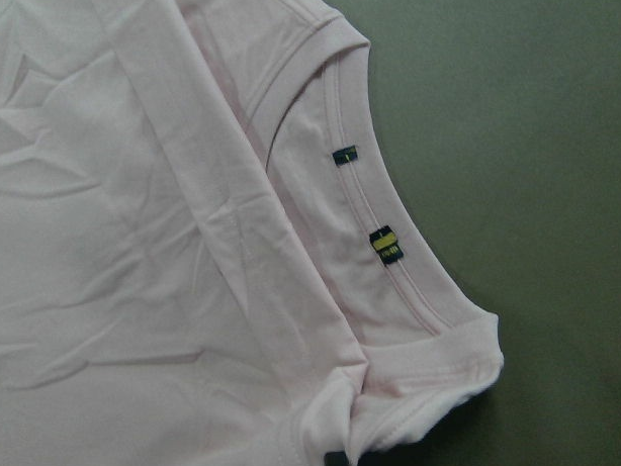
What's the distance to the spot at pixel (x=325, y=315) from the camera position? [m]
0.239 m
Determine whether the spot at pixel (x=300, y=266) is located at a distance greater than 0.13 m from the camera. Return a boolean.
true
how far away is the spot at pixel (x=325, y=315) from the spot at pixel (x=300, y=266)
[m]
0.028 m
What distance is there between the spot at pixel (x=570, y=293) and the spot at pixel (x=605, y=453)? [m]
0.073 m
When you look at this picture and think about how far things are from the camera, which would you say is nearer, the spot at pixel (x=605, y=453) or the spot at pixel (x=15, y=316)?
the spot at pixel (x=605, y=453)
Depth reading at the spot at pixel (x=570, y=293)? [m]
0.216 m
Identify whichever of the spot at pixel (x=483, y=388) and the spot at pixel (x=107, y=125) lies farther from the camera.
the spot at pixel (x=107, y=125)
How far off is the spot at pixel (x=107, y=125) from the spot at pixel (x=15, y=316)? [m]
0.130 m
